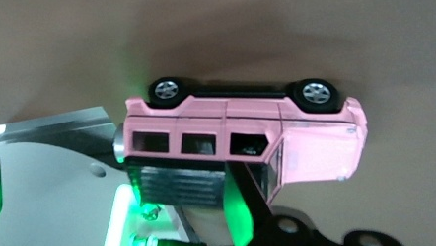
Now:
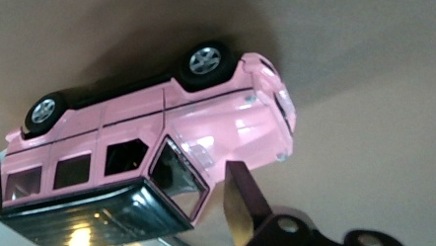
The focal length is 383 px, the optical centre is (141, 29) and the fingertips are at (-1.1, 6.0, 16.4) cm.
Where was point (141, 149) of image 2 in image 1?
[258, 143]
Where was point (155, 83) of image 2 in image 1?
[271, 97]
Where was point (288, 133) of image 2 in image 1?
[356, 162]
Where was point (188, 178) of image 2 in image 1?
[274, 173]
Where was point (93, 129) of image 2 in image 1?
[216, 117]
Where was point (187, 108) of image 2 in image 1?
[302, 123]
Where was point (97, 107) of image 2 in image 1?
[218, 100]
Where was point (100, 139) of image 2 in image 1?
[224, 126]
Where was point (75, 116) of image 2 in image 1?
[197, 101]
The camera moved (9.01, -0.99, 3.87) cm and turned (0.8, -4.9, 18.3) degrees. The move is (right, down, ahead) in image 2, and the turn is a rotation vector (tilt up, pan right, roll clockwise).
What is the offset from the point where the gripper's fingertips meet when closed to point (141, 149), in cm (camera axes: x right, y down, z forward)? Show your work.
Same point in image 1: (258, 143)
Lens distortion: small
With the camera's turn undone = (258, 143) rotated by (-0.8, 4.9, -18.3) degrees = (327, 103)
Parallax in x = 327 − 141 = 186 px
Pixels from centre = 327 − 141 = 186 px
Depth = (focal length × move right − pixels from centre × move ahead) ÷ parallax = (383 × 9.01 − 186 × 3.87) ÷ 186 = (3450.83 − 719.82) ÷ 186 = 2731.01 ÷ 186 = 14.7 cm
Right of the camera = (x − centre x) × depth ÷ focal length = (141 − 141) × 14.7 ÷ 383 = 0.0 cm
Down from the camera = (y − centre y) × depth ÷ focal length = (149 − 29) × 14.7 ÷ 383 = 4.6 cm
From the fingertips = (right, down, depth) − fingertips = (0.0, 4.6, 14.7) − (-1.1, 6.0, 16.4) = (1.1, -1.4, -1.7) cm
Would the fingertips close on that exact spot? maybe
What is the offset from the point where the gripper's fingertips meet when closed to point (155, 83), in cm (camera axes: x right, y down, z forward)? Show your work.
Same point in image 1: (271, 97)
Lens distortion: small
With the camera's turn undone = (271, 97) rotated by (-0.8, 4.9, -18.3) degrees = (325, 54)
Parallax in x = 325 − 155 = 170 px
Pixels from centre = 325 − 141 = 184 px
Depth = (focal length × move right − pixels from centre × move ahead) ÷ parallax = (383 × 9.01 − 184 × 3.87) ÷ 170 = (3450.83 − 712.08) ÷ 170 = 2738.75 ÷ 170 = 16.1 cm
Right of the camera = (x − centre x) × depth ÷ focal length = (155 − 141) × 16.1 ÷ 383 = 0.6 cm
Down from the camera = (y − centre y) × depth ÷ focal length = (83 − 29) × 16.1 ÷ 383 = 2.3 cm
From the fingertips = (right, down, depth) − fingertips = (0.6, 2.3, 16.1) − (-1.1, 6.0, 16.4) = (1.7, -3.7, -0.3) cm
Would the fingertips close on that exact spot? no
